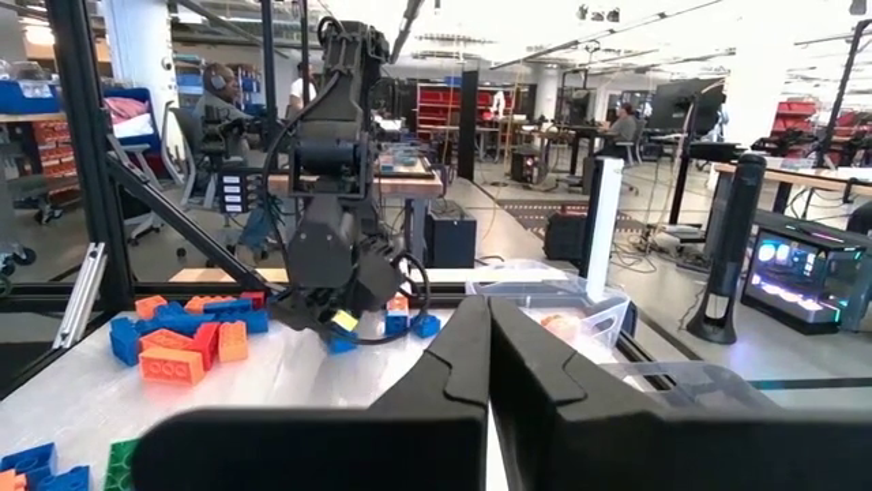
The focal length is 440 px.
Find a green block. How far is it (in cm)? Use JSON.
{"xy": [119, 464], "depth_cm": 34.6}
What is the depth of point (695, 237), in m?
3.727
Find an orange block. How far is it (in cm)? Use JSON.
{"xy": [168, 366], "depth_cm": 49.4}
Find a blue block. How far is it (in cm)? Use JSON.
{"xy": [34, 463], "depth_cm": 36.0}
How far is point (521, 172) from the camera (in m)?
4.729
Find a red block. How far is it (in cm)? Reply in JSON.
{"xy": [205, 345], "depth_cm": 52.7}
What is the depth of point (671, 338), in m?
2.408
